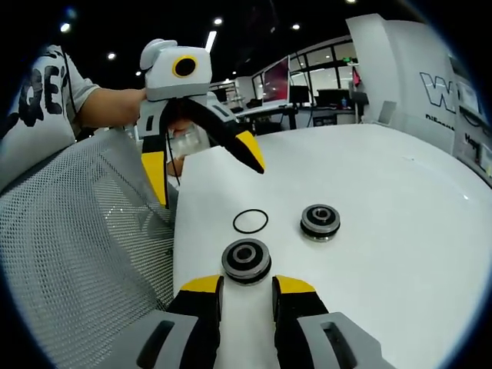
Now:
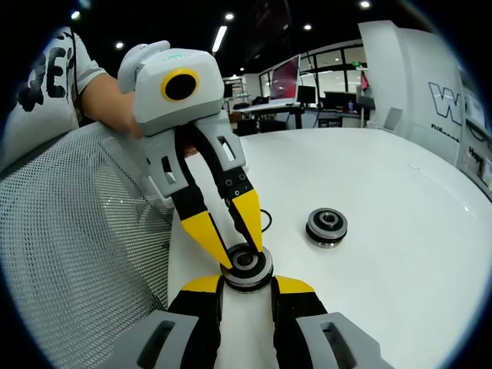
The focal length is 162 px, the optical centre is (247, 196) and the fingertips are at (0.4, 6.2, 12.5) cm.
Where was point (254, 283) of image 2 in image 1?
[253, 274]
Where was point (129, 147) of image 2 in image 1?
[129, 157]
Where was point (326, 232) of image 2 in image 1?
[319, 227]
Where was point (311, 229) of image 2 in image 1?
[305, 225]
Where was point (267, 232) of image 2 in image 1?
[264, 230]
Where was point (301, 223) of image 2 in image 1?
[295, 219]
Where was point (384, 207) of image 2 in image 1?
[378, 199]
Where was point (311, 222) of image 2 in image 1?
[305, 218]
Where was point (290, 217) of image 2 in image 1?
[284, 214]
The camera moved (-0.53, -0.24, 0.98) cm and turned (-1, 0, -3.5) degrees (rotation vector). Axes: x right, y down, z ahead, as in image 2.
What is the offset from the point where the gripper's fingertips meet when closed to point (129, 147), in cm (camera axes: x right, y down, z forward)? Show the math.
Same point in image 1: (129, 157)
Lens distortion: too large to triangulate
Estimated depth ≈ 20.7 cm
Right of the camera ≈ -19.5 cm
Down from the camera ≈ -8.1 cm
From the fingertips = (right, down, depth) − fingertips = (-19.5, -8.1, 20.7) − (0.4, 6.2, 12.5) = (-19.9, -14.3, 8.2) cm
Between the fingers? no
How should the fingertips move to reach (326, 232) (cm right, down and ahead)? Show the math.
Same point in image 1: (319, 227)
Lens distortion: small
Without the rotation = (319, 227) rotated by (1, 0, 3.5) degrees = (317, 228)
Parallax in x = 317 − 326 = -9 px, too small to triangulate
Estimated depth ≈ 13.3 cm
Right of the camera ≈ 7.1 cm
Down from the camera ≈ 3.3 cm
From the fingertips = (right, down, depth) − fingertips = (7.1, 3.3, 13.3) − (0.4, 6.2, 12.5) = (6.7, -2.9, 0.8) cm
Between the fingers? no
